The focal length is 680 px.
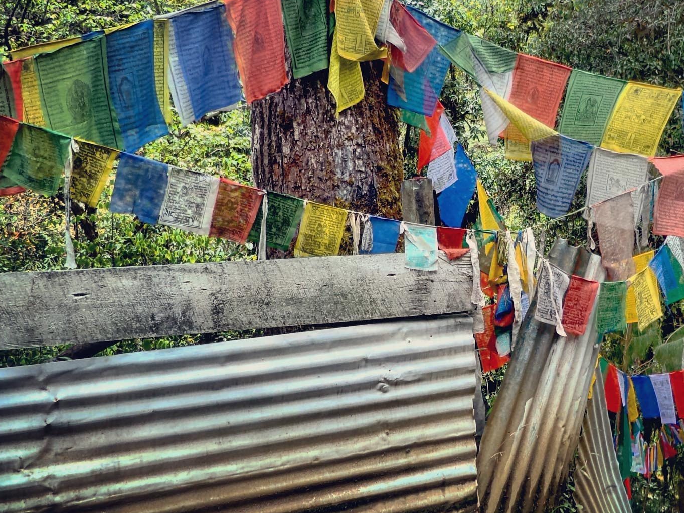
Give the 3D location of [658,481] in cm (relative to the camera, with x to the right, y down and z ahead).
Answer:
(429, 305, 914)

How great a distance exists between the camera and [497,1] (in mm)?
10653

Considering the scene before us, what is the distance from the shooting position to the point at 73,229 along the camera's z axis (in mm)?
7183

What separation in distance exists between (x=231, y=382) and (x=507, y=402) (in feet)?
4.79

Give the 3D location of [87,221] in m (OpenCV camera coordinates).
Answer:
(-2.40, -0.33, 6.58)

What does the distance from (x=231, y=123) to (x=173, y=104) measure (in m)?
5.85

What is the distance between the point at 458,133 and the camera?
7998mm

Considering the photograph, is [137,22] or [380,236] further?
[380,236]

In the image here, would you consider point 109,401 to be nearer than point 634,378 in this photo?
Yes

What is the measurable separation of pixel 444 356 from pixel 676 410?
3022 mm

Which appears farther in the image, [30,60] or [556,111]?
[556,111]

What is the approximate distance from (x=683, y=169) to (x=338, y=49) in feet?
6.91

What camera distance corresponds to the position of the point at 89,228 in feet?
21.7

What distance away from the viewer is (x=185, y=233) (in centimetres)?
680

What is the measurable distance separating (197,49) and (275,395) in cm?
164

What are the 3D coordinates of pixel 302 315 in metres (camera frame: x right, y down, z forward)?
(-0.17, 0.25, 2.89)

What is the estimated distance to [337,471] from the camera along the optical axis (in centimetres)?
290

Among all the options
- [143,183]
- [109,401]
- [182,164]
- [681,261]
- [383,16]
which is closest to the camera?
[109,401]

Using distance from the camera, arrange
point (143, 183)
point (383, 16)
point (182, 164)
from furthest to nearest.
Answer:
point (182, 164) > point (383, 16) > point (143, 183)

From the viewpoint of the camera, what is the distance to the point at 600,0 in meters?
7.83

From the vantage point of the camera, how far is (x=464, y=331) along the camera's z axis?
3.23 meters

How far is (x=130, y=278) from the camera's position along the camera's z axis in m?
2.58

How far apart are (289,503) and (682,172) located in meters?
2.84
